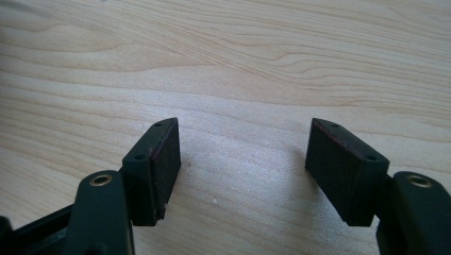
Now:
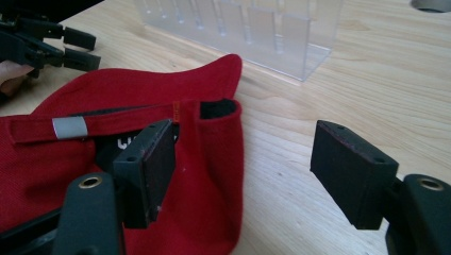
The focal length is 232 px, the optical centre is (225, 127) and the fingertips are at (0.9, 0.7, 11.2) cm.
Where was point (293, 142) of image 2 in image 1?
[78, 85]
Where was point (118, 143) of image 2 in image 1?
out of view
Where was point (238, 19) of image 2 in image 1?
out of view
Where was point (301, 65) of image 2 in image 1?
out of view
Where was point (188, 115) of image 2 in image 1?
out of view
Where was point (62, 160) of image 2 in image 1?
out of view
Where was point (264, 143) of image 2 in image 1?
[32, 95]
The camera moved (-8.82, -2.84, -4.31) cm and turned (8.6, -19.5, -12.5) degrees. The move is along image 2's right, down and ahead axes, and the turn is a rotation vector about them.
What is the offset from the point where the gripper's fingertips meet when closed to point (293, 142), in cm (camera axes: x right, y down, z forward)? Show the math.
Same point in image 1: (78, 85)
Lens distortion: small
Corrected for the turn = (78, 85) rotated by (-8.6, 19.5, 12.5) degrees = (180, 105)
Shift in x = 180 - 293 = -113 px
Pixels from centre = 180 - 225 = -45 px
Depth = (focal length * move right - pixels from centre * move ahead) / shift = (232 * (-8.82) - (-45) * (-4.31)) / (-113) = (-2046.24 - 193.95) / (-113) = -2240.19 / (-113) = 19.8 cm
Right of the camera = (x - centre x) * depth / focal length = (293 - 225) * 19.8 / 232 = 5.8 cm
Down from the camera = (y - centre y) * depth / focal length = (142 - 127) * 19.8 / 232 = 1.3 cm
Offset = (right, down, depth) - fingertips = (5.8, 1.3, 19.8) - (0.9, 0.7, 11.2) = (4.9, 0.6, 8.6) cm
Between the fingers? no
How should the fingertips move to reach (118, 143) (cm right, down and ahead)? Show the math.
Same point in image 1: out of view, so can't triangulate
Depth by eye: about 20.1 cm
Right of the camera = (x - centre x) * depth / focal length = (118 - 225) * 20.1 / 232 = -9.3 cm
Down from the camera = (y - centre y) * depth / focal length = (143 - 127) * 20.1 / 232 = 1.4 cm
Offset = (right, down, depth) - fingertips = (-9.3, 1.4, 20.1) - (0.9, 0.7, 11.2) = (-10.2, 0.7, 8.9) cm
Between the fingers? no
